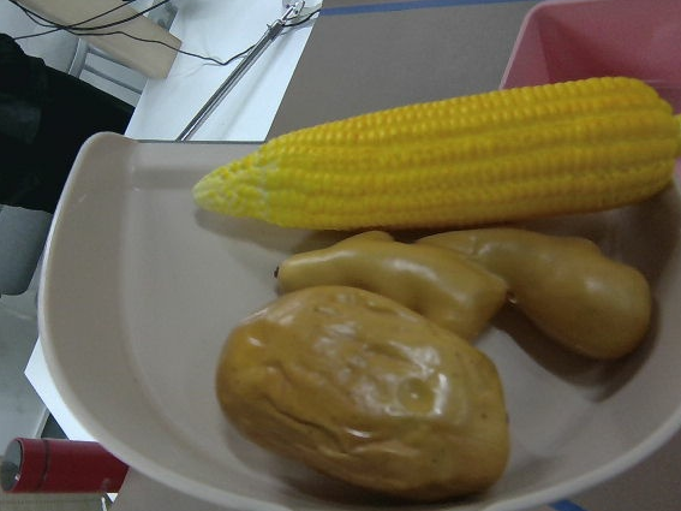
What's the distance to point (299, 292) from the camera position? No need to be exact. That's 0.17 m.
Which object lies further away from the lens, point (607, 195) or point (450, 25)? Point (450, 25).
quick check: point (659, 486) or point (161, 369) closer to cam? Point (161, 369) is closer.
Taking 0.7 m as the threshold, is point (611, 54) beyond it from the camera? no
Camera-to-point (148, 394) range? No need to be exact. It's roughly 0.19 m from the lens.
